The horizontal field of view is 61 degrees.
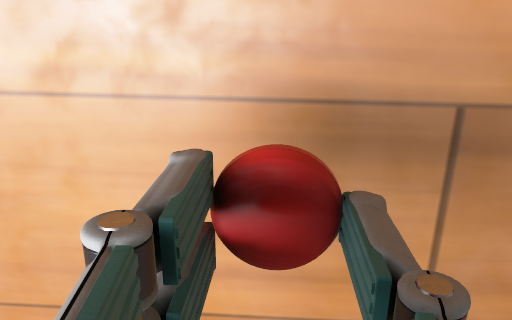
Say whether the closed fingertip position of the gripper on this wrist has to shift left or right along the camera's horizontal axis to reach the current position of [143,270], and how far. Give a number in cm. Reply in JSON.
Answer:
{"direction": "left", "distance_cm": 3.0}

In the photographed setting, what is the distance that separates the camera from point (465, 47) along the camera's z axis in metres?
0.21

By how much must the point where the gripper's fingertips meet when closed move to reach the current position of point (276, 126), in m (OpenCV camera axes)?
(0.005, -0.042, 0.101)

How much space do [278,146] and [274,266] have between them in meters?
0.04

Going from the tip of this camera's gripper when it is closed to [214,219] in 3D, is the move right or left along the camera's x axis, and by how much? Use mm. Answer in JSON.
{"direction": "left", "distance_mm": 20}

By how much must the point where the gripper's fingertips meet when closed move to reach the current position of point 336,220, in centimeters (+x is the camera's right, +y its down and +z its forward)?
(1.9, -0.5, 0.7)

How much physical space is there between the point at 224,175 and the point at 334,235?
0.04 meters

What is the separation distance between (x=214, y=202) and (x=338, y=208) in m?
0.04

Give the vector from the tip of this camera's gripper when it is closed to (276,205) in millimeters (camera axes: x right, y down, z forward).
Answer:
(0, -10, 5)

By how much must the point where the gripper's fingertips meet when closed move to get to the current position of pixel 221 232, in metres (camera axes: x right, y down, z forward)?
(-0.017, -0.001, 0.011)

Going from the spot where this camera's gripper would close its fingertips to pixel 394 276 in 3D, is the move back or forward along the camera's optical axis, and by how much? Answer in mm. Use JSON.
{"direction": "back", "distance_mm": 26}

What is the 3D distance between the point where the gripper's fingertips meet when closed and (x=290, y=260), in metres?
0.01

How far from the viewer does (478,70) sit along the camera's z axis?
21.5 centimetres

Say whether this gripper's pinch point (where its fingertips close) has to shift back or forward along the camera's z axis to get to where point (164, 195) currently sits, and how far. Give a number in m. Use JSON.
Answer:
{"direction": "back", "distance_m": 0.025}

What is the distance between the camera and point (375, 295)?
10.0cm

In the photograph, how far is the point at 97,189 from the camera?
251 millimetres

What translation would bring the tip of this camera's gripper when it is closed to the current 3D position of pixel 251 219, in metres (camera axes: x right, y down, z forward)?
(-0.008, -0.005, 0.007)

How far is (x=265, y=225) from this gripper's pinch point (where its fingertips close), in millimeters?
9

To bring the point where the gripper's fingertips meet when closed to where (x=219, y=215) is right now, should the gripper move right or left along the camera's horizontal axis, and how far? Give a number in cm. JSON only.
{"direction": "left", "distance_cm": 1.8}

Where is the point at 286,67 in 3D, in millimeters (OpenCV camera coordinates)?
(15, -47, 220)
